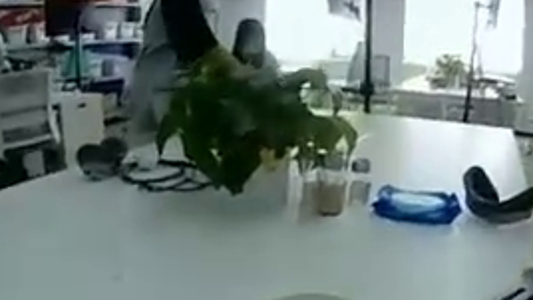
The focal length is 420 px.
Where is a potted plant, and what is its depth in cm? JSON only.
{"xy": [239, 126], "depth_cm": 73.2}
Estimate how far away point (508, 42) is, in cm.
492.2
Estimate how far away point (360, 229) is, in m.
0.777
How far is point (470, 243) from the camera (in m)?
0.717
